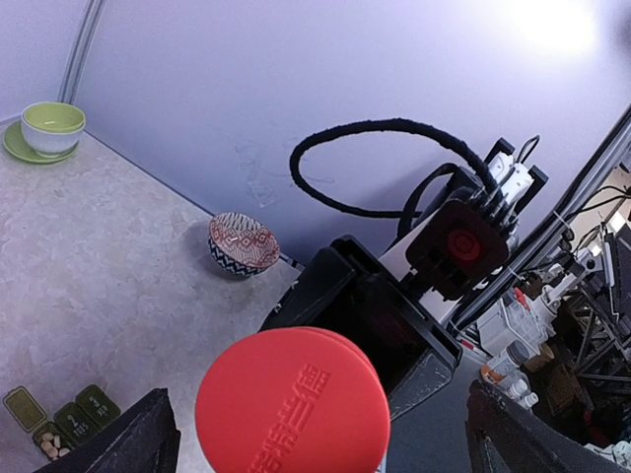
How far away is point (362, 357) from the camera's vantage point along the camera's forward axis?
8.6 cm

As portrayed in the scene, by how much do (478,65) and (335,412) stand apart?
59.1 cm

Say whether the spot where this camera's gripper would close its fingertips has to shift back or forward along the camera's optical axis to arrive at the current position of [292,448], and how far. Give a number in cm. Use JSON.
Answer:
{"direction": "back", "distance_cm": 1.9}

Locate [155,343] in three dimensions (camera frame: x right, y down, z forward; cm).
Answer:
(-18.7, 12.3, 36.2)

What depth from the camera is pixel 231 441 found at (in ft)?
0.255

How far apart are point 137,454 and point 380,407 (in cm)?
6.5

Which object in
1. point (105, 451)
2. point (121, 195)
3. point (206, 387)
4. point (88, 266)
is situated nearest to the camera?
point (105, 451)

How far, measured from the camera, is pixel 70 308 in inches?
12.78

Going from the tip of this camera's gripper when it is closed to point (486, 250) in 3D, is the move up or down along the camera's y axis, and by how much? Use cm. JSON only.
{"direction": "up", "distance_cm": 4.5}

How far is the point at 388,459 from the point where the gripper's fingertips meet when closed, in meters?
0.399

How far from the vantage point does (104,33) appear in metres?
0.554

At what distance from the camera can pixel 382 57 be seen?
0.517 metres

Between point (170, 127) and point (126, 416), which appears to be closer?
point (126, 416)

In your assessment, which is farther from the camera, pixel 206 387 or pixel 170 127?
pixel 170 127

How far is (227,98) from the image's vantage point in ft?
1.936

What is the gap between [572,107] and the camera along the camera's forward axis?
0.482 meters

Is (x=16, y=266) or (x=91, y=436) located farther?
(x=16, y=266)

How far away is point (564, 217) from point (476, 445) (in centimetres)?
63.5

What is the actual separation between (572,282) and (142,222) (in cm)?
130.1

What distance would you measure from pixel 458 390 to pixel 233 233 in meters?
0.506

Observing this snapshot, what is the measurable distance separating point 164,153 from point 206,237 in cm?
24.5

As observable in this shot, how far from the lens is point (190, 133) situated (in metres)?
0.632

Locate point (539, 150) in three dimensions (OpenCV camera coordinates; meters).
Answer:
(0.406, -0.158, 0.531)

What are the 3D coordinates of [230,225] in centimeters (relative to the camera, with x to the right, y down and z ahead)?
(-13.6, -1.9, 54.0)

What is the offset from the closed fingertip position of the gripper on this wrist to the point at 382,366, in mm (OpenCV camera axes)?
(34, 20, 85)

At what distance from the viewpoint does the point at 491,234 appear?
12.1 centimetres

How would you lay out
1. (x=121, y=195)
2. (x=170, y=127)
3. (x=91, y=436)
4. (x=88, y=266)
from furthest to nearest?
(x=170, y=127) → (x=121, y=195) → (x=88, y=266) → (x=91, y=436)
